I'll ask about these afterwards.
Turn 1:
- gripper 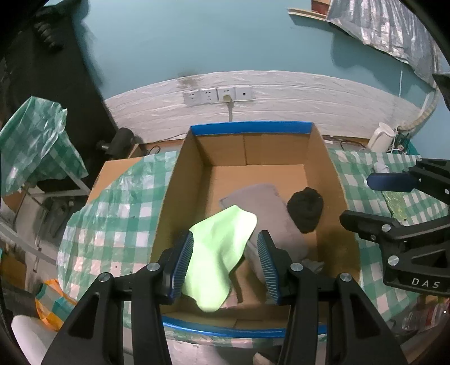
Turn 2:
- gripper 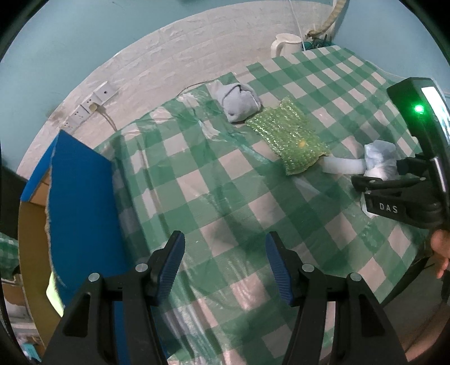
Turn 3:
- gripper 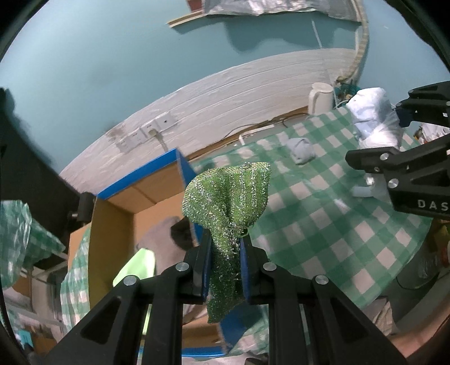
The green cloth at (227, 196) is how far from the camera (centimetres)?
12.3 cm
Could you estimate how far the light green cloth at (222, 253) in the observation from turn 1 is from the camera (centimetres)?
23.1 cm
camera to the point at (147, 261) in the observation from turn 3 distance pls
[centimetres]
26.9 cm
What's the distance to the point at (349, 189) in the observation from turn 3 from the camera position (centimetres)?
28.1 cm
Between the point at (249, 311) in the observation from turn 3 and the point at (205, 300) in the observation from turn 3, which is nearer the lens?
the point at (205, 300) in the observation from turn 3
